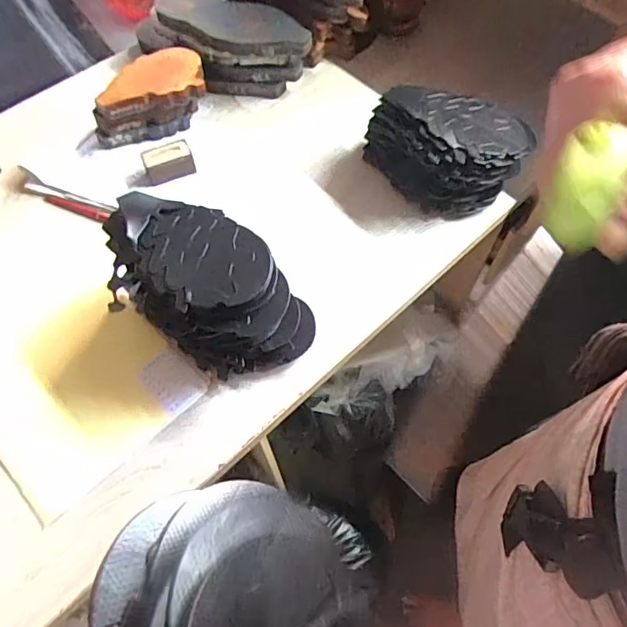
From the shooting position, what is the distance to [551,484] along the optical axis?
387 mm

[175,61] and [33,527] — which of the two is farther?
[175,61]

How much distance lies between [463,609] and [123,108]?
2.684 feet

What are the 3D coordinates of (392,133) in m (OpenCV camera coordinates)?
(0.101, -0.231, 0.636)

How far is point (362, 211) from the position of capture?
67.4 centimetres

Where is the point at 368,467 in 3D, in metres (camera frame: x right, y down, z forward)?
(0.129, 0.362, 1.162)

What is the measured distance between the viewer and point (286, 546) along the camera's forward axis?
21.0 centimetres

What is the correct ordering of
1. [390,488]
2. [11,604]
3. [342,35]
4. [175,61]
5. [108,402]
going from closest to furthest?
[11,604]
[108,402]
[175,61]
[342,35]
[390,488]

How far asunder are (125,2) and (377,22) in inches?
33.43

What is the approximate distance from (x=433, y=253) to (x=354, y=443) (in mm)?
470

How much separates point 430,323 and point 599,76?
94.1 centimetres

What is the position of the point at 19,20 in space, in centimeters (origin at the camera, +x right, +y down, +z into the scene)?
(-63.4, -63.3, 107.0)

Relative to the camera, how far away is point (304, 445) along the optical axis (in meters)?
1.15

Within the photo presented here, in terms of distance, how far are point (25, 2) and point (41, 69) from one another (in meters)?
0.21

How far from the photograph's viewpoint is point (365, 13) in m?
0.77

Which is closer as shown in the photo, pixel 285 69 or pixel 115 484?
pixel 115 484

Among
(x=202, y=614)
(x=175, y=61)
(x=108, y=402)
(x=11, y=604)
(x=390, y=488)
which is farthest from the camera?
(x=390, y=488)

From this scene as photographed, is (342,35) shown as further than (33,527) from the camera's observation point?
Yes

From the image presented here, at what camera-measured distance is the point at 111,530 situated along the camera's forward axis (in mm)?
476

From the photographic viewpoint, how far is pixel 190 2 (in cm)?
75.8

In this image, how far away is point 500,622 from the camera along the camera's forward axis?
0.52 metres

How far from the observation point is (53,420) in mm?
531

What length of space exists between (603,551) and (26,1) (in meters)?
1.42
